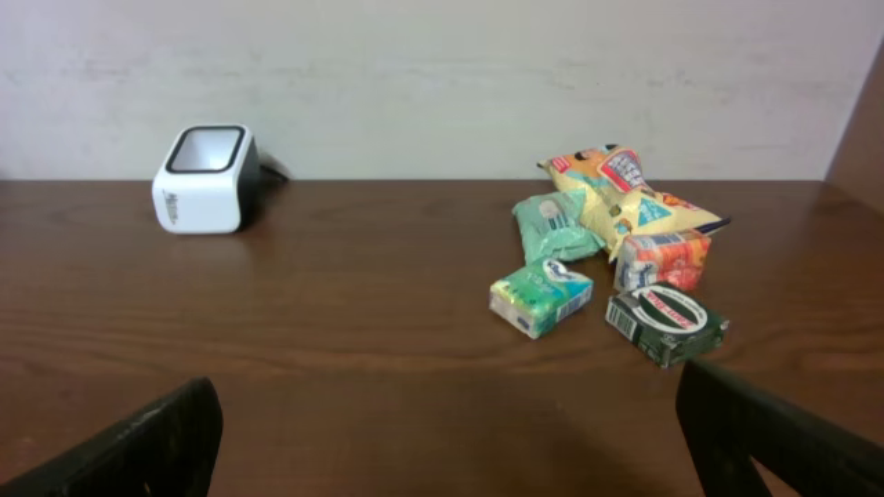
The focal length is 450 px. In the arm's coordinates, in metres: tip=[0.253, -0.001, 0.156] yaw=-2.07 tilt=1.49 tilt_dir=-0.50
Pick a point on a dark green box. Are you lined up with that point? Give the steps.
Dark green box: pixel (666, 325)
Where the gripper would land if lowered vertically: below the picture
Error right in the picture ≈ 0.168 m
Error up in the picture ≈ 0.194 m
Picture right, in the arm's axes = (cos(yaw), sin(yaw)) = (cos(-2.07), sin(-2.07)) = (-0.479, -0.878)
Picture up, in the arm's axes = (-sin(yaw), cos(yaw)) = (0.878, -0.479)
Move = error right * picture right + error up * picture up = 0.168 * (-0.479, -0.878) + 0.194 * (0.878, -0.479) = (0.090, -0.240) m
Goal = tip + move = (0.253, -0.001) + (0.090, -0.240) = (0.343, -0.241) m
Distance to move = sqrt(0.090^2 + (-0.240)^2) = 0.256 m
Lined up (within 0.02 m)? 0.256 >= 0.02, so no
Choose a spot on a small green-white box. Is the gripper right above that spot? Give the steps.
Small green-white box: pixel (542, 298)
Where the gripper would land if lowered vertically: below the picture
Error right in the picture ≈ 0.080 m
Error up in the picture ≈ 0.218 m
Picture right, in the arm's axes = (cos(yaw), sin(yaw)) = (cos(-2.07), sin(-2.07)) = (-0.479, -0.878)
Picture up, in the arm's axes = (-sin(yaw), cos(yaw)) = (0.878, -0.479)
Move = error right * picture right + error up * picture up = 0.080 * (-0.479, -0.878) + 0.218 * (0.878, -0.479) = (0.153, -0.175) m
Goal = tip + move = (0.253, -0.001) + (0.153, -0.175) = (0.406, -0.176) m
Distance to move = sqrt(0.153^2 + (-0.175)^2) = 0.232 m
Lined up (within 0.02 m)? 0.232 >= 0.02, so no
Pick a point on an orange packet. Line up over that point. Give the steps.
Orange packet: pixel (660, 260)
Where the gripper would land if lowered vertically: below the picture
Error right in the picture ≈ 0.183 m
Error up in the picture ≈ 0.253 m
Picture right, in the arm's axes = (cos(yaw), sin(yaw)) = (cos(-2.07), sin(-2.07)) = (-0.479, -0.878)
Picture up, in the arm's axes = (-sin(yaw), cos(yaw)) = (0.878, -0.479)
Move = error right * picture right + error up * picture up = 0.183 * (-0.479, -0.878) + 0.253 * (0.878, -0.479) = (0.134, -0.282) m
Goal = tip + move = (0.253, -0.001) + (0.134, -0.282) = (0.387, -0.283) m
Distance to move = sqrt(0.134^2 + (-0.282)^2) = 0.312 m
Already lined up (within 0.02 m)? 0.312 >= 0.02, so no
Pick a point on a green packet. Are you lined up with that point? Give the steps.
Green packet: pixel (553, 220)
Where the gripper would land if lowered vertically: below the picture
Error right in the picture ≈ 0.112 m
Error up in the picture ≈ 0.336 m
Picture right, in the arm's axes = (cos(yaw), sin(yaw)) = (cos(-2.07), sin(-2.07)) = (-0.479, -0.878)
Picture up, in the arm's axes = (-sin(yaw), cos(yaw)) = (0.878, -0.479)
Move = error right * picture right + error up * picture up = 0.112 * (-0.479, -0.878) + 0.336 * (0.878, -0.479) = (0.241, -0.259) m
Goal = tip + move = (0.253, -0.001) + (0.241, -0.259) = (0.494, -0.260) m
Distance to move = sqrt(0.241^2 + (-0.259)^2) = 0.354 m
Lined up (within 0.02 m)? 0.354 >= 0.02, so no
